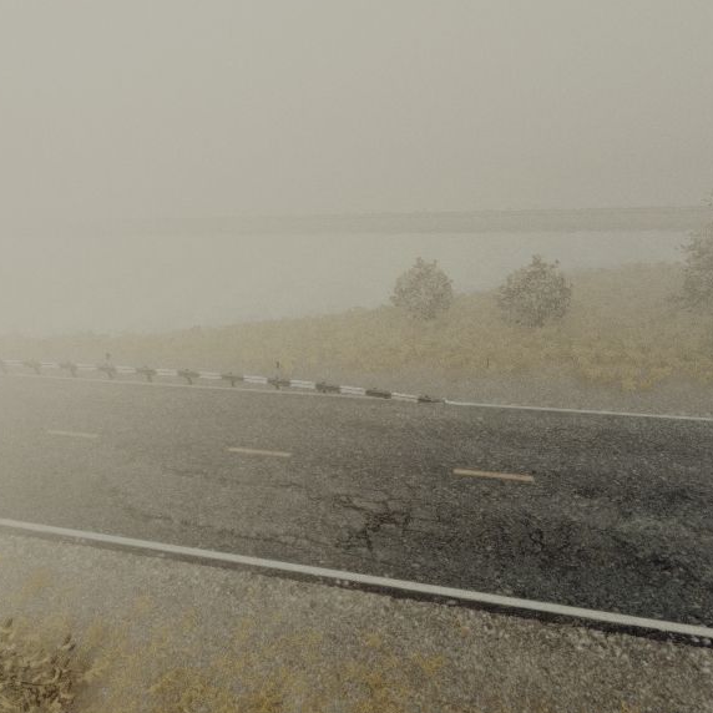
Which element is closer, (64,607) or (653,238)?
(64,607)

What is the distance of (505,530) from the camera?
406 inches

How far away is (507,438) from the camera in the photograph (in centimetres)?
1326

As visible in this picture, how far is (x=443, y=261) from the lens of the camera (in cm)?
3210

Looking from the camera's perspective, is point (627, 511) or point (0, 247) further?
point (0, 247)

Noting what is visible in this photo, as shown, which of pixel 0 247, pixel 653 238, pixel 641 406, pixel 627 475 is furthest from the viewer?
pixel 0 247

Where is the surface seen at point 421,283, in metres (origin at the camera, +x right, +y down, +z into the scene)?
(3.46, -3.88, 21.60)

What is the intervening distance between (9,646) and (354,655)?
6578 mm

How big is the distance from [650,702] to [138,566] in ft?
37.4

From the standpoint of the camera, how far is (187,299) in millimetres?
28039

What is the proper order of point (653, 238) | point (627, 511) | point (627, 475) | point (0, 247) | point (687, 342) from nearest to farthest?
point (627, 511) → point (627, 475) → point (687, 342) → point (653, 238) → point (0, 247)

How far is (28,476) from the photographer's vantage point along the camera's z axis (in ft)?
41.3

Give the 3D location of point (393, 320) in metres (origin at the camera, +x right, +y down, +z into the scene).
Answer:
(1.96, -1.91, 21.80)

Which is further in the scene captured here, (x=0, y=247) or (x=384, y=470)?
(x=0, y=247)

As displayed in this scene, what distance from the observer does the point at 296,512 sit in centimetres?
1100

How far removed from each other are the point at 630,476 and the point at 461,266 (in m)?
21.6

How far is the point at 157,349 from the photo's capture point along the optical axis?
20.5 meters
